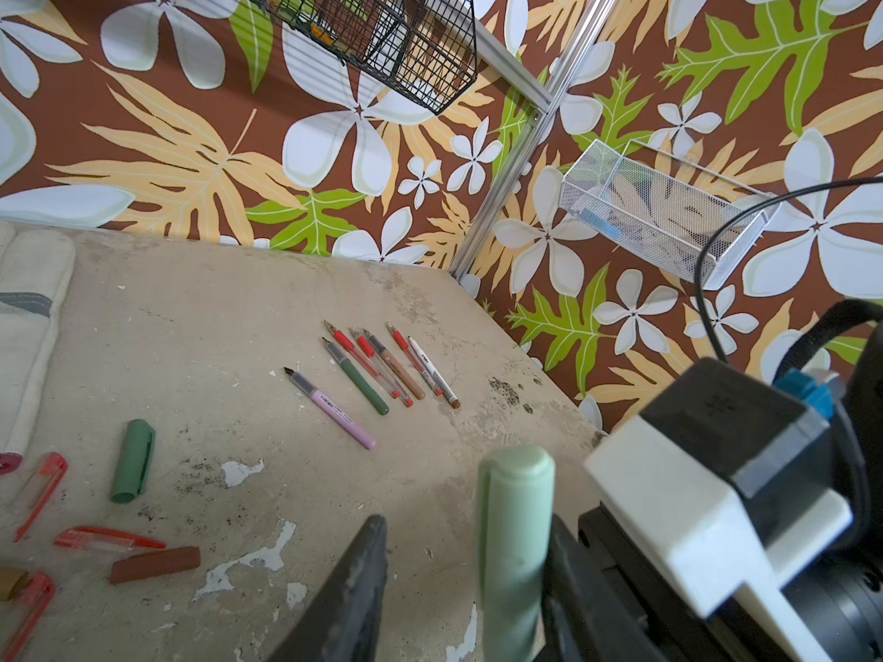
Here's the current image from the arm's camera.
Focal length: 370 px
gripper has to go left to reach the cap at (514, 505)? Return JSON.
Answer:
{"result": false}
How far forward of the tool tip is the bare pens at (378, 364), along the tool axis in cm? Return JSON.
Answer:
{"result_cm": 34.1}
For alignment with the cap at (514, 505), how much vertical motion in the tool frame does the gripper need in cm? Return JSON. Positive means up.
Answer:
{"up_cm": 2.4}
is the bare pens at (378, 364) more right than the gripper fingers
Return JSON.
Answer:
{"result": false}
